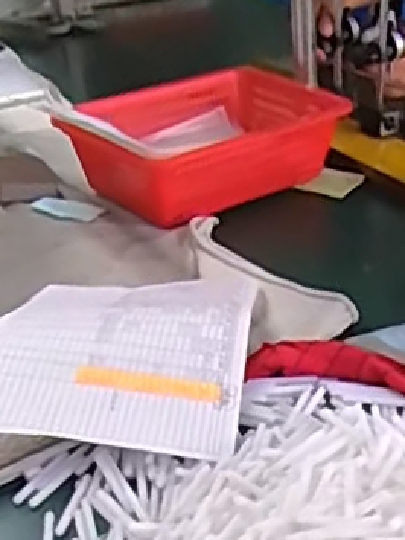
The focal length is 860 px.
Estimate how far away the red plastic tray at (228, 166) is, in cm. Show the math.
Opposite edges: (81, 170), (351, 106)
Actual size ≈ 34.0 cm
Apparent size = √((351 − 81)² + (170 − 106)²) = 277 px
Depth = focal length × actual size / apparent size = 860 × 34.0 / 277 = 105.6 cm
